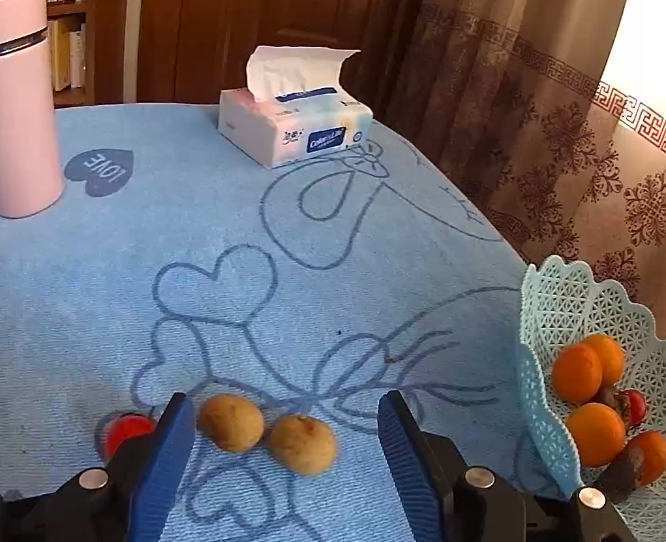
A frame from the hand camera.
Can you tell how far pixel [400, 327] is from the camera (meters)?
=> Maybe 0.243 meters.
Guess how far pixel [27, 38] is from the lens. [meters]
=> Its depth is about 0.159 meters.
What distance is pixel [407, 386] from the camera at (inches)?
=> It's about 8.3 inches away.
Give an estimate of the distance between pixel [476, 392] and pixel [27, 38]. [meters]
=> Close to 0.348 meters.
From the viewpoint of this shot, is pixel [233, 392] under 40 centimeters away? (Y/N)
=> Y
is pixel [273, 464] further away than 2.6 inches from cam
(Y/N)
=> Y
